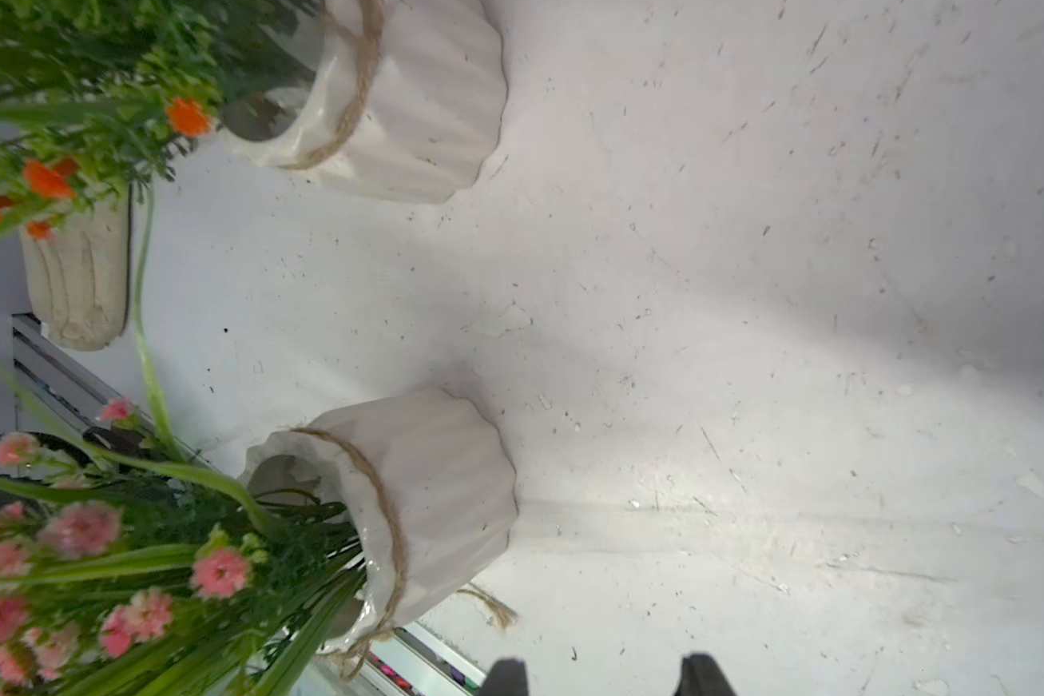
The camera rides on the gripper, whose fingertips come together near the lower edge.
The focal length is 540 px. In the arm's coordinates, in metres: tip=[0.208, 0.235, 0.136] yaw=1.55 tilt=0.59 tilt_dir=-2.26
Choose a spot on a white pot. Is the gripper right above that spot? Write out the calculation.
White pot: at (423, 139)
Where the gripper would land: (754, 490)
Error right in the image ≈ -0.119 m
Error up in the image ≈ 0.123 m
Image right, in the arm's axes = (cos(yaw), sin(yaw)) = (cos(1.55), sin(1.55)) = (0.021, 1.000)
Image up, in the arm's axes = (-sin(yaw), cos(yaw)) = (-1.000, 0.021)
Move = error right * image right + error up * image up = -0.119 * (0.021, 1.000) + 0.123 * (-1.000, 0.021) = (-0.125, -0.116) m
New position = tip + move = (0.208, 0.235) + (-0.125, -0.116) = (0.083, 0.119) m
Length of the move = sqrt((-0.125)^2 + (-0.116)^2) = 0.171 m
Lined up (within 0.02 m)? 0.171 >= 0.02, so no
